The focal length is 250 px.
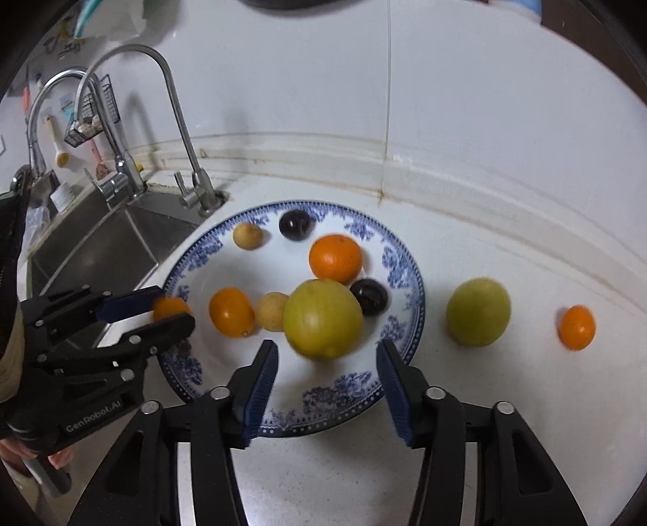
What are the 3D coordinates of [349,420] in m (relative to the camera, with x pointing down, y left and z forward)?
(0.079, -0.012, 0.122)

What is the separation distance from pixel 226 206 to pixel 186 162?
216 millimetres

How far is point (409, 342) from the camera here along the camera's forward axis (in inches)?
5.93

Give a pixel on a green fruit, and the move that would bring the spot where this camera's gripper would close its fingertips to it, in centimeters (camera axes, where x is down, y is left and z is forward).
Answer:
(477, 311), offset (-1.5, -9.4, 0.7)

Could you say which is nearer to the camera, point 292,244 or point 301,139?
point 292,244

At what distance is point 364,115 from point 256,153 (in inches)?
6.53

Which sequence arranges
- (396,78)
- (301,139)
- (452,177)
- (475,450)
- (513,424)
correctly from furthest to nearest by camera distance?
1. (301,139)
2. (452,177)
3. (396,78)
4. (475,450)
5. (513,424)

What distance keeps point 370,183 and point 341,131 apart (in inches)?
2.82

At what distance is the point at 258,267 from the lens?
0.21 meters

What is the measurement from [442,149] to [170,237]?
0.35 metres

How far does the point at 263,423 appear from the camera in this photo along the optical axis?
12.3cm

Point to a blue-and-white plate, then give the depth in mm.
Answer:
(404, 266), 192 mm

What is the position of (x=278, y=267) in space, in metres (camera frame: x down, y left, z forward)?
(-0.009, 0.042, 0.210)

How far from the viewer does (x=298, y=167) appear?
30.2cm

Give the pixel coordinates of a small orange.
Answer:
(577, 327)

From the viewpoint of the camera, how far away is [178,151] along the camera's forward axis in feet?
1.23

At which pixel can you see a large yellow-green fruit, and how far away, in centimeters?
[322, 318], 13.1 centimeters

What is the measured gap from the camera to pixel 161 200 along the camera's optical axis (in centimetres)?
35.8

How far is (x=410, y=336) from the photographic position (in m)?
0.15

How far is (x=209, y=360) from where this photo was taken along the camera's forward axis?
0.16 metres

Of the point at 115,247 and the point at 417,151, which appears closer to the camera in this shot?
the point at 417,151
